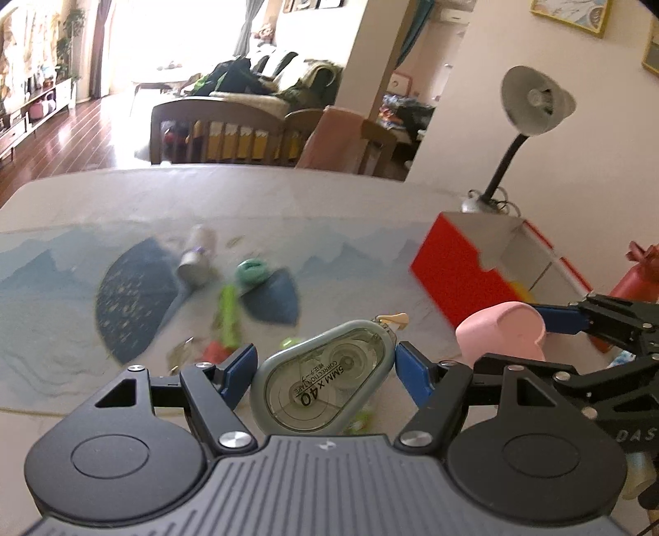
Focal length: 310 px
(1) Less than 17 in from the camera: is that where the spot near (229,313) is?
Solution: Yep
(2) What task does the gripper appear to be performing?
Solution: Holding a MONO correction tape dispenser
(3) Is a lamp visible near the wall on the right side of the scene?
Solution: Yes, a lamp with a grey shade stands near the wall on the right.
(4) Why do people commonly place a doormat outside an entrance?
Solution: A doormat lets people wipe dirt and moisture from their shoes before entering.
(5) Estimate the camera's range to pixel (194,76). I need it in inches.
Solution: 102.8 in
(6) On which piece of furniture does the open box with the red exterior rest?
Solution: On the table
